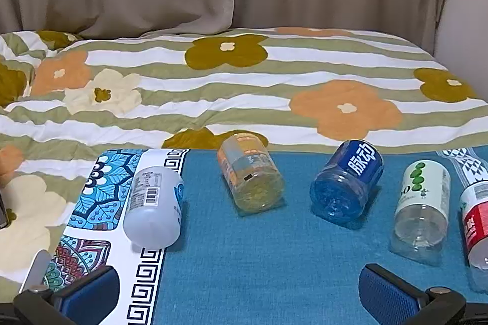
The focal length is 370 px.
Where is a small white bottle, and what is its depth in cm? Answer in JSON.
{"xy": [152, 217], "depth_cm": 35.6}
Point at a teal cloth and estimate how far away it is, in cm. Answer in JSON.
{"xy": [259, 291], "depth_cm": 34.9}
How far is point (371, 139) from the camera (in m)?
0.815
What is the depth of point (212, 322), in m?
0.325
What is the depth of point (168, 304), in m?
0.340
